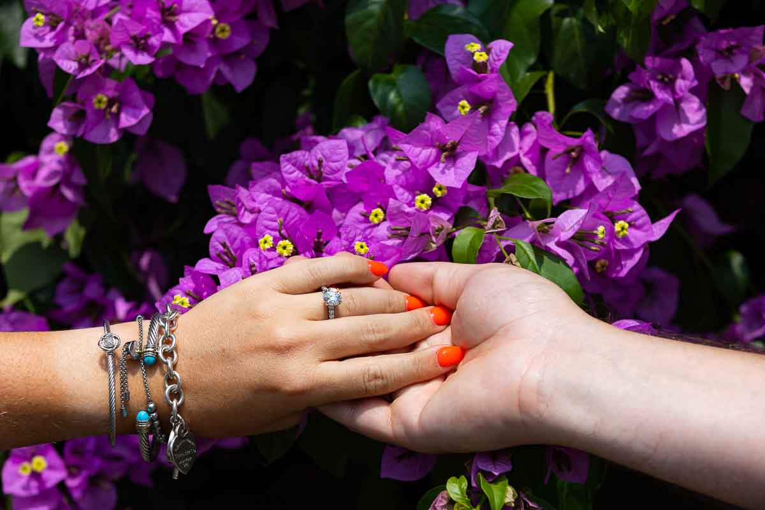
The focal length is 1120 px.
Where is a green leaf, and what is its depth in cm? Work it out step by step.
Pixel: (726, 130)
Edges: (723, 176), (731, 87)
Span in pixels = sqrt((731 - 723)^2 + (176 - 87)^2) = 89 px
True span ≈ 5.7 cm
Distance from the camera = focal length * true span / span in pixels = 1120 * 5.7 / 89 = 71.7 cm
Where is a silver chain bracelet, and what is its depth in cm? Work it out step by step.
Pixel: (175, 399)
Edges: (167, 306), (184, 474)
Span in pixels = sqrt((184 - 167)^2 + (474 - 306)^2) = 169 px
True span ≈ 9.6 cm
Distance from the camera = focal length * true span / span in pixels = 1120 * 9.6 / 169 = 63.6 cm
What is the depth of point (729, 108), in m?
0.710
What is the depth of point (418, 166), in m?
0.663
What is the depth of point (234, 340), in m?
0.624
